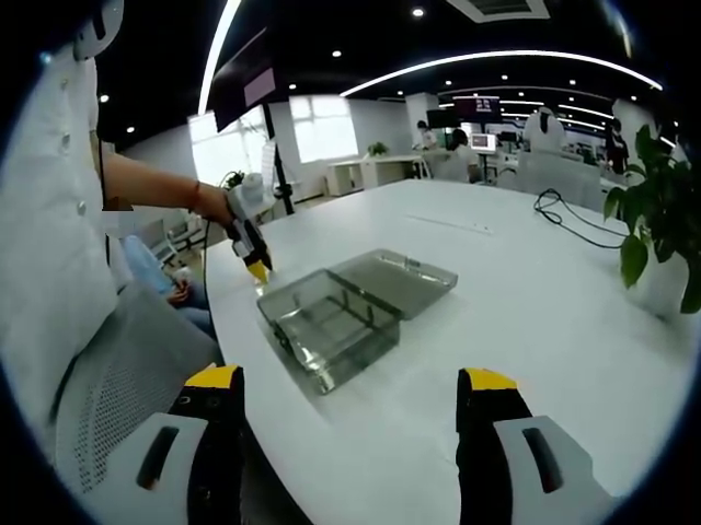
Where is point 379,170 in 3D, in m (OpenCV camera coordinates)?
(0.499, -1.724, 3.825)

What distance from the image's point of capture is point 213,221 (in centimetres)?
36.1

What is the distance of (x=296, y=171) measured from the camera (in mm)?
4837

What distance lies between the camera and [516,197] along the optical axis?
2.440ft

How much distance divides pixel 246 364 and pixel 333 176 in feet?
16.447

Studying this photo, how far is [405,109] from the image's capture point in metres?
5.720

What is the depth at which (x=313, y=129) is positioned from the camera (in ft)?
15.569

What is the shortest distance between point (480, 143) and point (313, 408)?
9.880 feet

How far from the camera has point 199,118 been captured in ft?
10.988

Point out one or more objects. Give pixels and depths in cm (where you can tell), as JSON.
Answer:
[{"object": "box", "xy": [330, 322], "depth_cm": 30.8}, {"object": "mesh chair", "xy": [122, 373]}]

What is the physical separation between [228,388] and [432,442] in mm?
164

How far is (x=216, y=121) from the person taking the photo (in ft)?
3.137

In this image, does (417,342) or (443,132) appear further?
(443,132)

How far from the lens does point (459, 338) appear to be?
0.240 meters

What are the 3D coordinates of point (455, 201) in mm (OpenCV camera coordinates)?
(369, -234, 744)

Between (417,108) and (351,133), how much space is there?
6.222 ft

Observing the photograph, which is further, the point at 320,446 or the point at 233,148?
the point at 233,148

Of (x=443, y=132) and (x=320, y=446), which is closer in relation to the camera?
(x=320, y=446)
